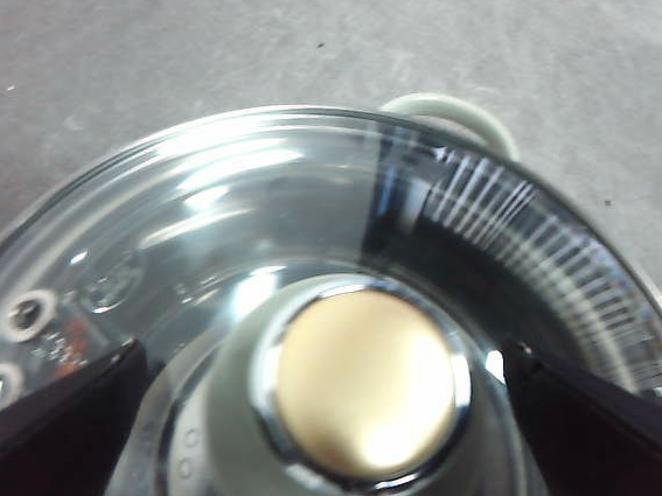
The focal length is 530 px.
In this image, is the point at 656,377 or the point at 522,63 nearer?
the point at 656,377

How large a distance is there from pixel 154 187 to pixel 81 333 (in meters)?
0.059

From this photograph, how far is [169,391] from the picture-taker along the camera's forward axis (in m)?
0.181

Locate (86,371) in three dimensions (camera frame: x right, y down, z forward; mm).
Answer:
(-51, 26, 110)

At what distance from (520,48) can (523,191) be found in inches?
10.96

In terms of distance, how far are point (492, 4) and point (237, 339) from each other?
43.5 centimetres

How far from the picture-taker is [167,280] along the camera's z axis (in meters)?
0.210

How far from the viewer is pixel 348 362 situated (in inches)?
4.54

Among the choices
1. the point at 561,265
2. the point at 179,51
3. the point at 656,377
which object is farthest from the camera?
the point at 179,51

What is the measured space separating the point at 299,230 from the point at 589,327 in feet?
0.397

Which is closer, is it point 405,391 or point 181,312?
point 405,391

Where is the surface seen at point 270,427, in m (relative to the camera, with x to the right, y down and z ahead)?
(-0.013, 0.037, 0.110)

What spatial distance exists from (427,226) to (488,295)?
0.131 feet

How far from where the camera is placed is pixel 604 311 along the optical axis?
20.0 cm

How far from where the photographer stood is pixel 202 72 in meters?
0.396

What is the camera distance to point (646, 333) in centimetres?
18.9

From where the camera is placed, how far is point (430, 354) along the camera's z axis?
0.388 ft

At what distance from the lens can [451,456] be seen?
112 mm

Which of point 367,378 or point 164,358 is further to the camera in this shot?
point 164,358

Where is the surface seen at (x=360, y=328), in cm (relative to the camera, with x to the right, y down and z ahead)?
(0.7, 1.8, 11.9)

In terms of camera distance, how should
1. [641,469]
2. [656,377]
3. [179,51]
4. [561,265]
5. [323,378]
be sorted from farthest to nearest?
[179,51]
[561,265]
[656,377]
[323,378]
[641,469]

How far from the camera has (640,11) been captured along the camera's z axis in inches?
18.72
